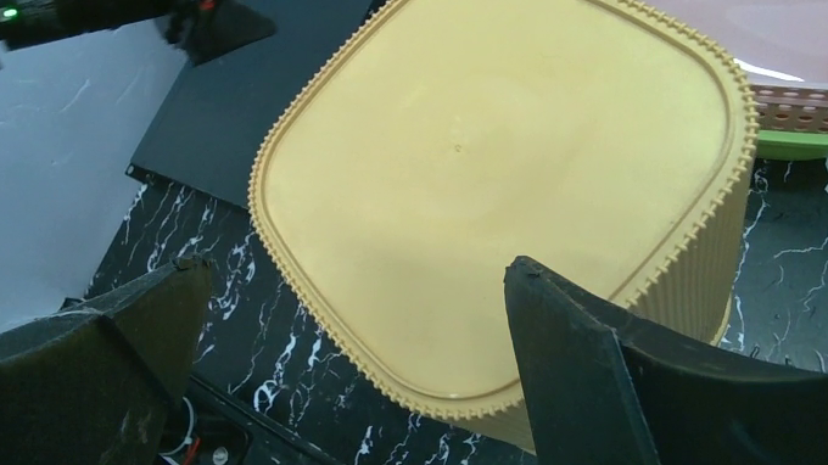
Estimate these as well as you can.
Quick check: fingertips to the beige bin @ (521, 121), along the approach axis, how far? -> roughly 9.7 centimeters
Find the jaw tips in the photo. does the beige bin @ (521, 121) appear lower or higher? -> higher
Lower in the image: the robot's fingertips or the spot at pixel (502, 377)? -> the spot at pixel (502, 377)
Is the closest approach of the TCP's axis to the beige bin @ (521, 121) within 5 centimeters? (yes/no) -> no
